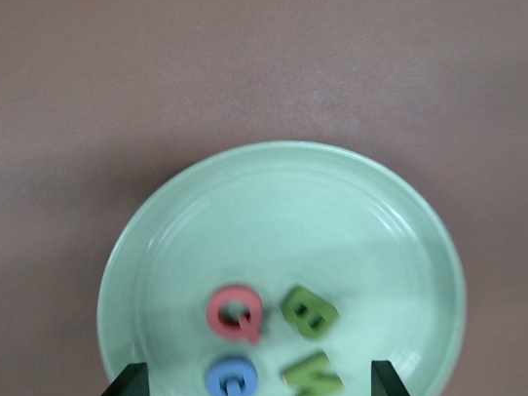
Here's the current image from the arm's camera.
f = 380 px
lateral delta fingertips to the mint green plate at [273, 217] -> right by 5 millimetres
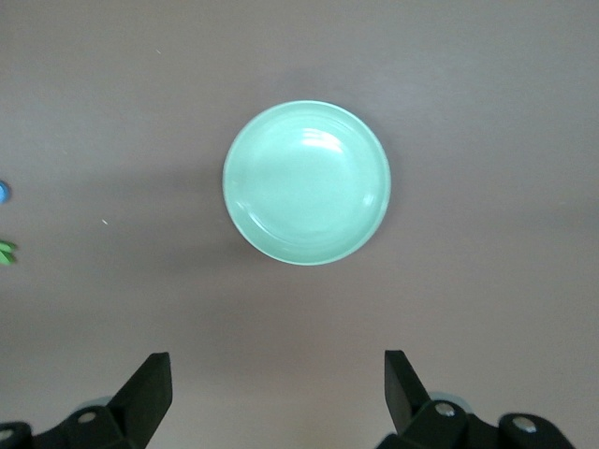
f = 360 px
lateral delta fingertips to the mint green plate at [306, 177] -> right by 20 millimetres
